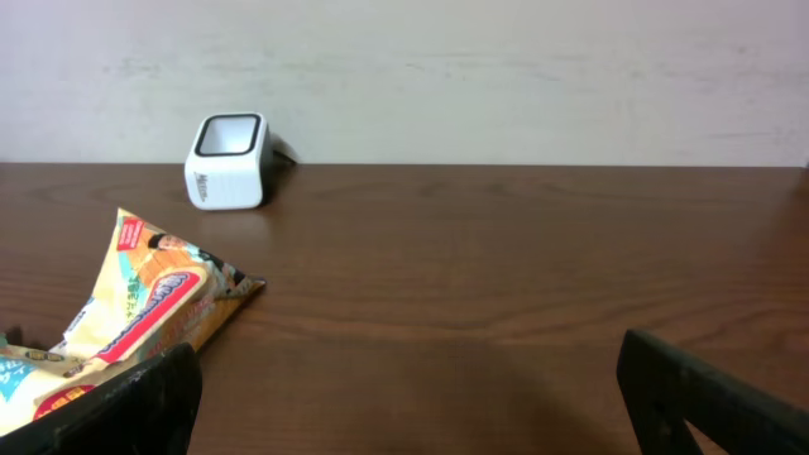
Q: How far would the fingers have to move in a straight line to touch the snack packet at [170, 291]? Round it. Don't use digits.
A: twenty-five centimetres
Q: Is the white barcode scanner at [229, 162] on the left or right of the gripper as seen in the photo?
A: left
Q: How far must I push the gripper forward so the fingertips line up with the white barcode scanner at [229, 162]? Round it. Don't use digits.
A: thirty-eight centimetres
